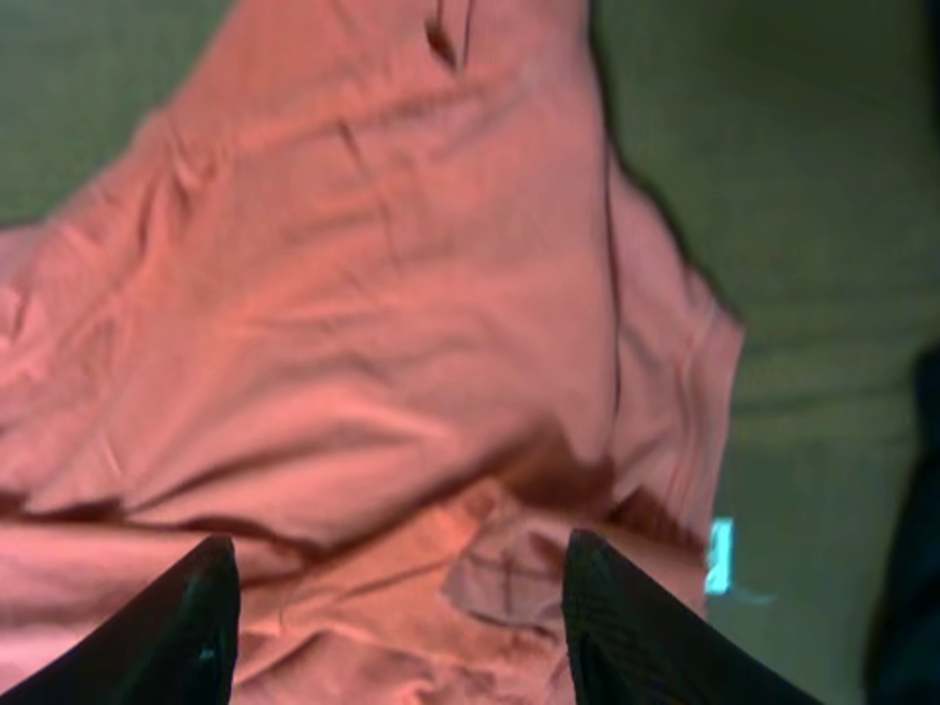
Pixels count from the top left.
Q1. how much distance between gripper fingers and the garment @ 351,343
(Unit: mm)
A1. 214 mm

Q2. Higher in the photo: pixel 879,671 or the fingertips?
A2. the fingertips

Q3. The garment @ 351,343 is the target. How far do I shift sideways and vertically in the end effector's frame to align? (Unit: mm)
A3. left by 22 mm / down by 52 mm

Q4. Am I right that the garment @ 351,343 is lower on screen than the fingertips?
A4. no

